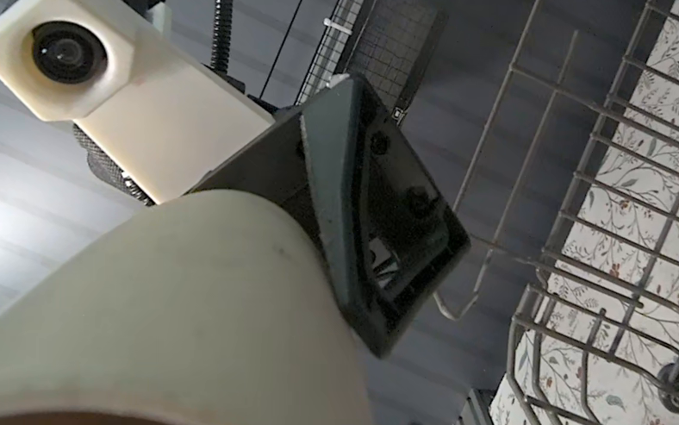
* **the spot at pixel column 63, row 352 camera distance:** 8.1cm
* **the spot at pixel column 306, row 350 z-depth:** 10.3cm
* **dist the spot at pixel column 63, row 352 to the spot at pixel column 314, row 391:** 3.6cm
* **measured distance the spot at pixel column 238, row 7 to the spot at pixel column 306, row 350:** 69.8cm
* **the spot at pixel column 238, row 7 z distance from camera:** 73.4cm
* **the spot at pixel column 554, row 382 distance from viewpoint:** 66.1cm
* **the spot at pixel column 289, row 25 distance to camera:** 73.9cm
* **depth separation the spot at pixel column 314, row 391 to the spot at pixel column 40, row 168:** 69.2cm
